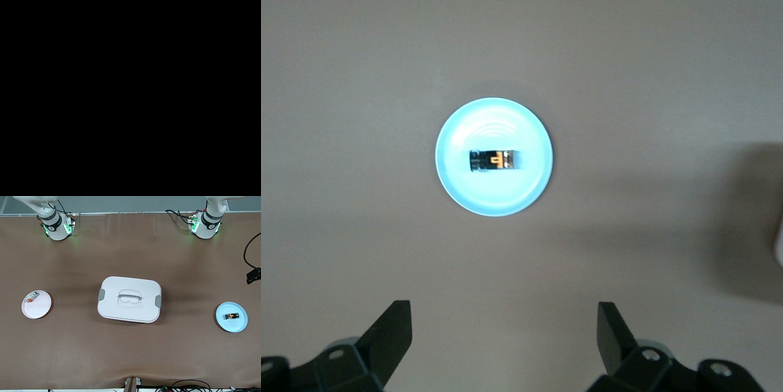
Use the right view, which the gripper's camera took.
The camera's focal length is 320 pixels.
Would the gripper have to move left or right to meet the plate located at (455,183)? Format: JSON -> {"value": "left"}
For the hand to aim right at the plate located at (455,183), up or down according to its camera? Format: JSON -> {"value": "up"}
Going 20 cm along the direction the fingers point: short of the plate located at (455,183) still? Format: JSON -> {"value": true}
